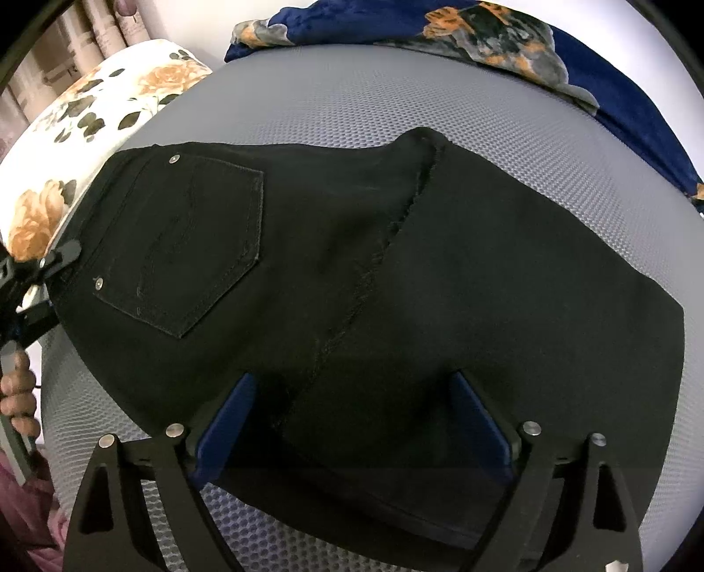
Input: Taking the point at (x=408, y=302) as the reference, how far behind it is the point at (x=257, y=147) in depth?
Options: 103 millimetres | 58 millimetres
Output: 58 millimetres
Input: Estimate the camera's range to the point at (x=473, y=500).
Options: 57 millimetres | 84 millimetres
Output: 84 millimetres
Input: How far does the camera sit from the point at (x=383, y=283)?
Options: 233 millimetres | 127 millimetres
Output: 127 millimetres
